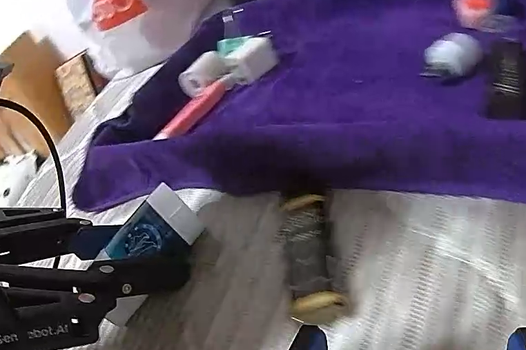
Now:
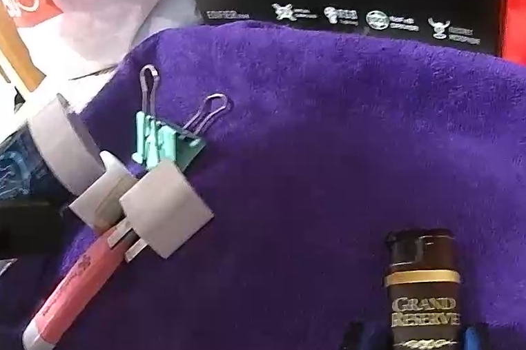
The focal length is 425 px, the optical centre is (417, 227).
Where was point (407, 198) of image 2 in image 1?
[373, 31]
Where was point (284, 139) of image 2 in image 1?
[308, 34]
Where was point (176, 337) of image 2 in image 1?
[262, 102]
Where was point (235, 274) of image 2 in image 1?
[293, 74]
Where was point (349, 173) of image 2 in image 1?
[344, 33]
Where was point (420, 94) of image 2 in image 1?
out of view
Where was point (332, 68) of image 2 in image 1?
out of view
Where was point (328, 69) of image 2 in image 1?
out of view
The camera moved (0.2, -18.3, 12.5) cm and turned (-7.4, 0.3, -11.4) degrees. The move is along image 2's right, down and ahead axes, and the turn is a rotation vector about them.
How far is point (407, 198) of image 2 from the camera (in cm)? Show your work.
Same point in image 1: (373, 31)
Lens distortion: too large to triangulate
Depth ≈ 15.6 cm
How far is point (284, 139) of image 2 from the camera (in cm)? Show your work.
Same point in image 1: (308, 34)
Lens distortion: too large to triangulate
Depth ≈ 17.9 cm
